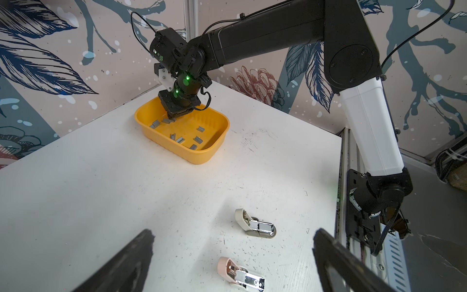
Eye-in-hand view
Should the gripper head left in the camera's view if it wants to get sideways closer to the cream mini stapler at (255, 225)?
no
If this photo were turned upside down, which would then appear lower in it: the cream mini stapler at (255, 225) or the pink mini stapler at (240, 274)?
the cream mini stapler
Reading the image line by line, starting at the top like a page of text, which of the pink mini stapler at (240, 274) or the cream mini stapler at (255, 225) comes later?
the pink mini stapler
